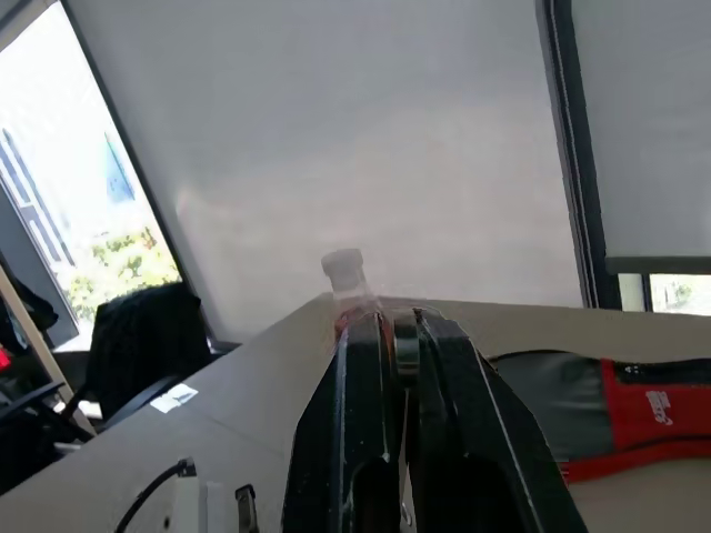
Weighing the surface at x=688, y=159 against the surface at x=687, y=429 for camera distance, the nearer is the surface at x=687, y=429.
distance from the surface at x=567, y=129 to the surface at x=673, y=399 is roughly 48 cm
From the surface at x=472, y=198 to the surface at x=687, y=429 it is 59 cm.
